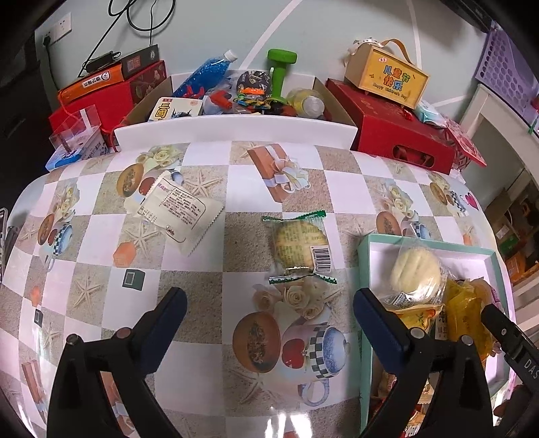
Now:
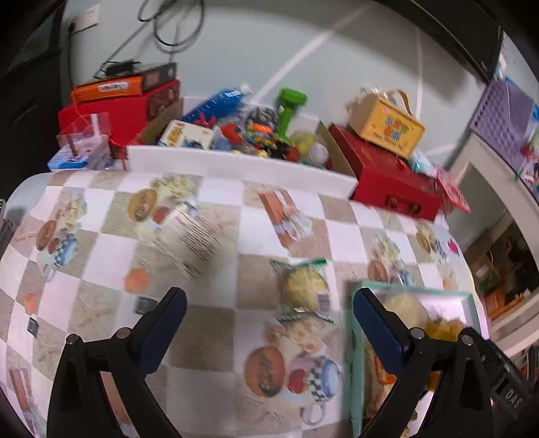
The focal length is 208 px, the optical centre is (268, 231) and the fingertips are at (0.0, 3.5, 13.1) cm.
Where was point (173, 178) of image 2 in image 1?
[159, 149]
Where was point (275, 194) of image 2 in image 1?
[266, 149]
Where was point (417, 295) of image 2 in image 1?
[435, 251]
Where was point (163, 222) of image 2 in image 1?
[149, 192]
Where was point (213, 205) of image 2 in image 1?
[199, 168]
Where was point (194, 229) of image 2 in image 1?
[177, 193]
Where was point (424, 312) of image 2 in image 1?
[444, 270]
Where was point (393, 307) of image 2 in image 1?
[407, 263]
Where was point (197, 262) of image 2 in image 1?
[181, 226]
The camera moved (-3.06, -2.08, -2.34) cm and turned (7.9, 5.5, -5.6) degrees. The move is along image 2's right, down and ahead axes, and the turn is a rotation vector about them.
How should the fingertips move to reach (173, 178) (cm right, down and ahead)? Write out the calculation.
In image 1: (159, 149)
Lens distortion: too large to triangulate
Depth ≈ 27.2 cm
Right of the camera ≈ -13.9 cm
Down from the camera ≈ -7.7 cm
Offset = (right, down, depth) - fingertips = (-13.9, -7.7, 27.2) - (0.0, 3.5, 13.1) = (-13.9, -11.2, 14.1) cm
Between the fingers? no
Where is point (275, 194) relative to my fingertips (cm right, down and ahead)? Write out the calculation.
In image 1: (266, 149)
Lens distortion: small
Without the rotation = (266, 149) rotated by (-7.9, -5.5, 5.6) degrees = (253, 180)
Disparity in x = 253 - 275 = -22 px
Pixels from centre = 253 - 268 = -15 px
Depth = (focal length * move right - pixels from centre * move ahead) / disparity = (208 * (-3.06) - (-15) * (-2.34)) / (-22) = (-636.48 - 35.1) / (-22) = -671.58 / (-22) = 30.5 cm
Right of the camera = (x - centre x) * depth / focal length = (275 - 268) * 30.5 / 208 = 1.0 cm
Down from the camera = (y - centre y) * depth / focal length = (194 - 231) * 30.5 / 208 = -5.4 cm
Offset = (right, down, depth) - fingertips = (1.0, -5.4, 30.5) - (0.0, 3.5, 13.1) = (1.0, -8.9, 17.4) cm
Between the fingers? no
